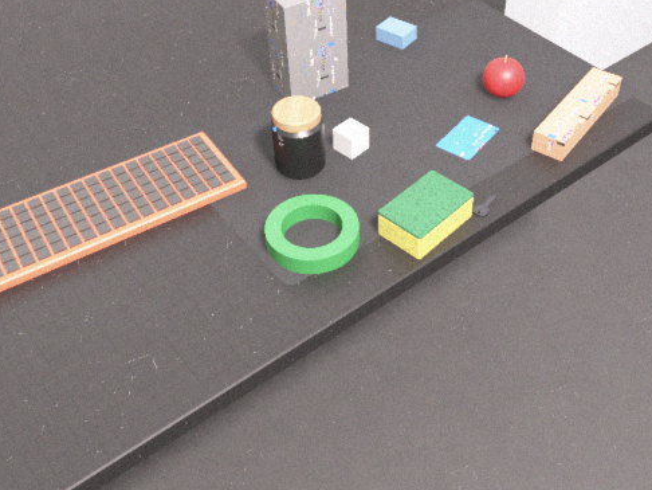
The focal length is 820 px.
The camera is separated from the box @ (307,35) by 115 centimetres.
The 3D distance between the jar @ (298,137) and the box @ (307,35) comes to 19 centimetres.
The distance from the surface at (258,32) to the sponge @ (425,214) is 55 centimetres.
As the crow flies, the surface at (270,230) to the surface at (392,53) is 46 centimetres.
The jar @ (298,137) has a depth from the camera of 105 centimetres.
